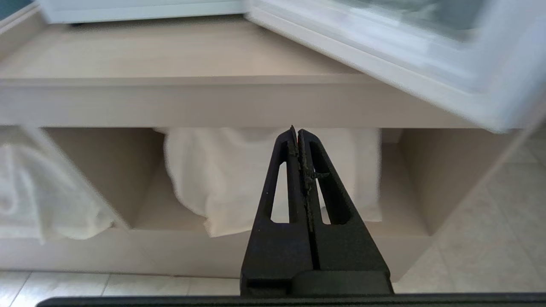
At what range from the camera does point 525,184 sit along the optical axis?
1235 mm

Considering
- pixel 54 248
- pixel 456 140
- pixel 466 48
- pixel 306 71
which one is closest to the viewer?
pixel 466 48

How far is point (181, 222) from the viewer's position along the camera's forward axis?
76.9 centimetres

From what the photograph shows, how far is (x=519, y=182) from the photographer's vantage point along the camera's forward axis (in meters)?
1.241

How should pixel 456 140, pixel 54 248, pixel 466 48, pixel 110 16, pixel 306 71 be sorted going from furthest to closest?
pixel 54 248, pixel 456 140, pixel 110 16, pixel 306 71, pixel 466 48

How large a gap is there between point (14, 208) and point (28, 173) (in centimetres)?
14.1

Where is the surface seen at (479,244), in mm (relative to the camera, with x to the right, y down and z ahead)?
(808, 363, 1090)

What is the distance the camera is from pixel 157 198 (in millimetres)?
821

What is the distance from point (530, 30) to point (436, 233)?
0.608 m

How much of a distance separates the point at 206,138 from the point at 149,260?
0.577 metres

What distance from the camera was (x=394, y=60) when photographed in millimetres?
287

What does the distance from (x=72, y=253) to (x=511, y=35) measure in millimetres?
1181

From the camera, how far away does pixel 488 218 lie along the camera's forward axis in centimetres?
115.2

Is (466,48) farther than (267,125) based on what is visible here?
No

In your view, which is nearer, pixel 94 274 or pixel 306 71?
pixel 306 71

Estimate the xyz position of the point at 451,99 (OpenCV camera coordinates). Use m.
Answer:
(0.165, -0.049, 0.260)

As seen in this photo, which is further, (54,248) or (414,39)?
(54,248)

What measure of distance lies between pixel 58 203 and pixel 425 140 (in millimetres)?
1012

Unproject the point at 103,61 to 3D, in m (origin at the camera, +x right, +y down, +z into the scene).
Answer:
(-0.252, -0.134, 0.407)

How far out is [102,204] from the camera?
0.662 metres

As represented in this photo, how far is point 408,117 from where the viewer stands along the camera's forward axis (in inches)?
16.28

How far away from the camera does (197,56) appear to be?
1.328 feet

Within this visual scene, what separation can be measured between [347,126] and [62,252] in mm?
1015
